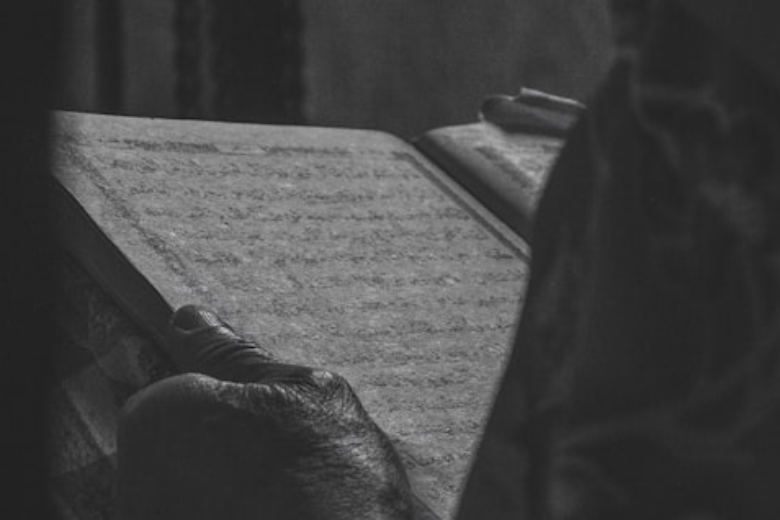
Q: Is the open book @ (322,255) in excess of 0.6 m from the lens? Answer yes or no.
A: yes
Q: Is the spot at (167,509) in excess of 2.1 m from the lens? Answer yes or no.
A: no
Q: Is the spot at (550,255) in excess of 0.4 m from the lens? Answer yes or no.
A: yes
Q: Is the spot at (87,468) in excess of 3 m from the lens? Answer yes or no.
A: no
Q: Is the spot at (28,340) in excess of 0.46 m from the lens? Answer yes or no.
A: yes
